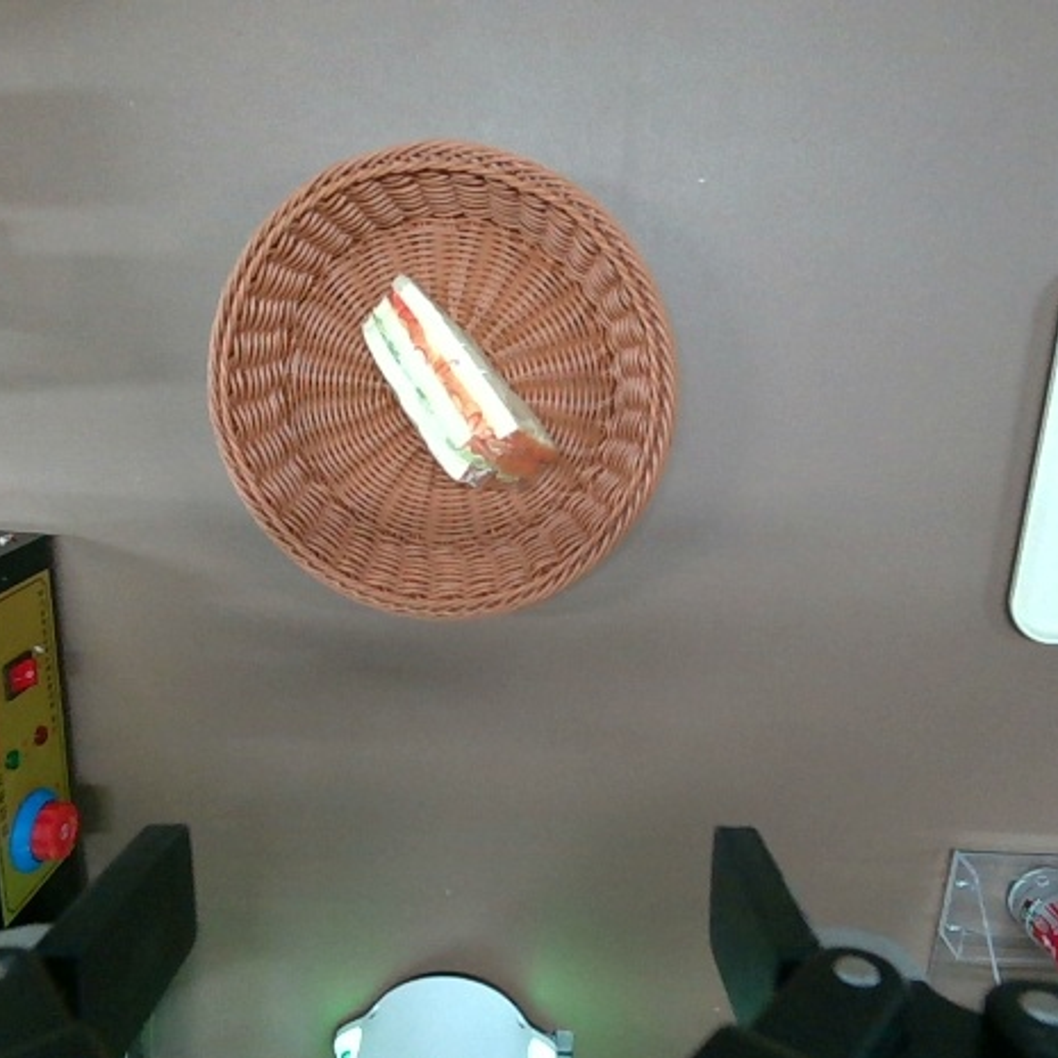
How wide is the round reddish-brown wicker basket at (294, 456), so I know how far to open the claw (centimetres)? 28.9 cm
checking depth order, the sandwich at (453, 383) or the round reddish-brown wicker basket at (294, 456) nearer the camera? the sandwich
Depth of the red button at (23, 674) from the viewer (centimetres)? 61.4 cm
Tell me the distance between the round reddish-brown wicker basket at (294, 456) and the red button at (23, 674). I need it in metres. 0.246 m
